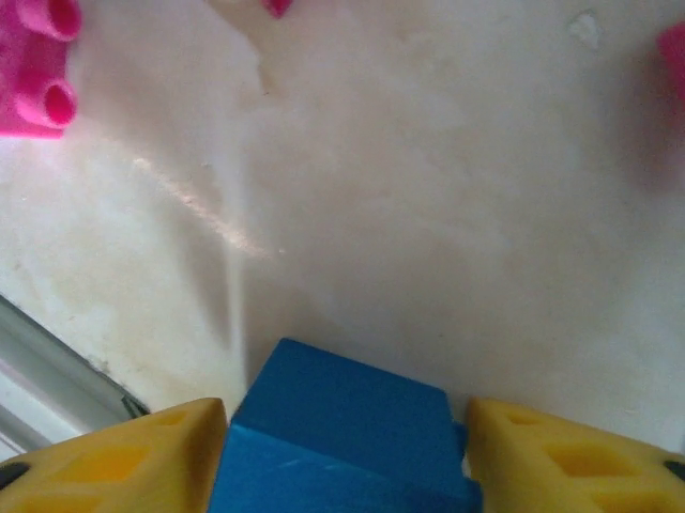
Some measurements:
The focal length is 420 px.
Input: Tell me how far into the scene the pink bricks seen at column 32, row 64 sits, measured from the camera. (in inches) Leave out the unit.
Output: 3.0
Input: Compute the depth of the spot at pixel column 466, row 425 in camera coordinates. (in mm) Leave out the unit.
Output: 92
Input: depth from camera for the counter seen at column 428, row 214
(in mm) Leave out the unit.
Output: 82
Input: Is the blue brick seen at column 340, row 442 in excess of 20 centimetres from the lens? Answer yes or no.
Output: no
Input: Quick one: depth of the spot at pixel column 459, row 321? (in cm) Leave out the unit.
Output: 8.6
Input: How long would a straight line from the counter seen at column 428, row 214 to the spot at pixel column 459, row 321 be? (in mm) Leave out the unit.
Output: 23
